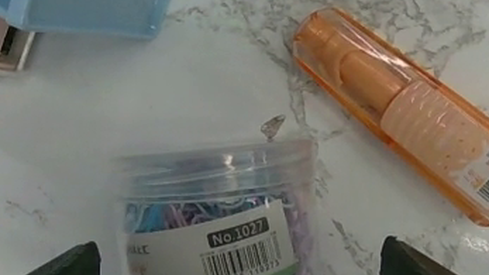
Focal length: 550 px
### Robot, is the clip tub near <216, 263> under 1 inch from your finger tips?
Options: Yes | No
Yes

